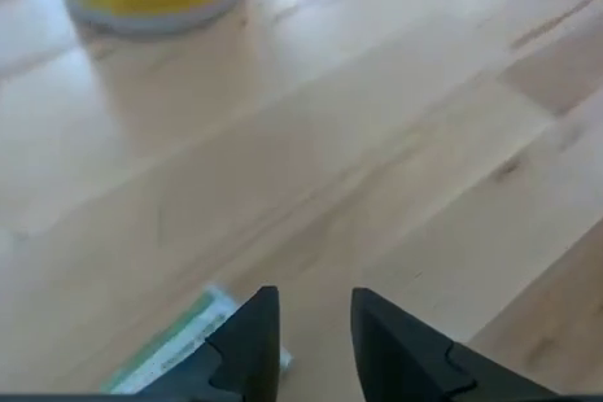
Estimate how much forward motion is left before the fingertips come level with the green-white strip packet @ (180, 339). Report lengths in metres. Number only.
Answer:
0.038
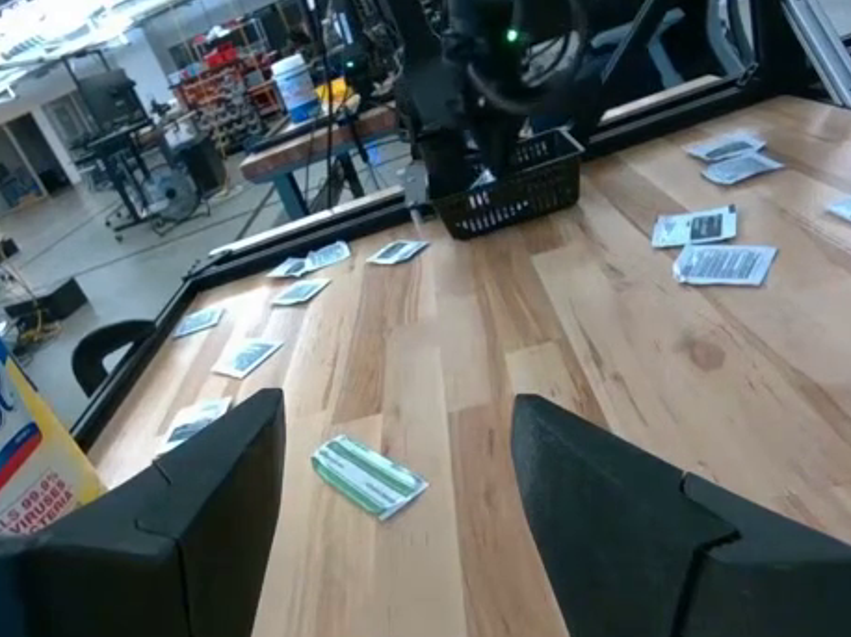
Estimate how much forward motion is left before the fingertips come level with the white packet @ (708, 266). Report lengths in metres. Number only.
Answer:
0.331
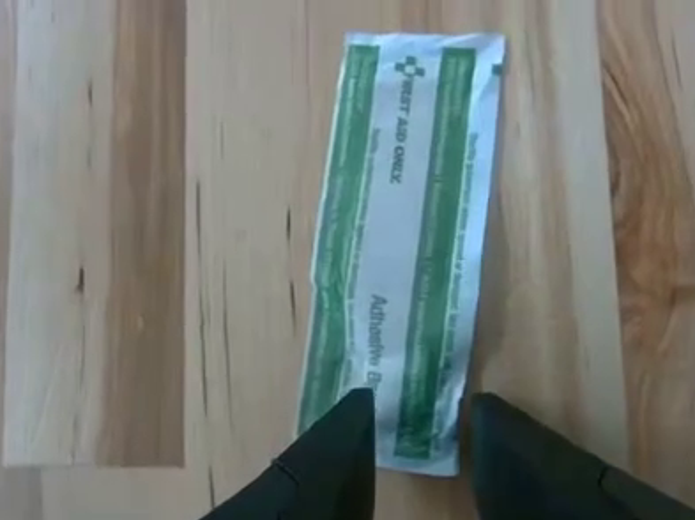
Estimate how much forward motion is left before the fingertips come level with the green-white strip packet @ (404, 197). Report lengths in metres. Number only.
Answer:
0.021
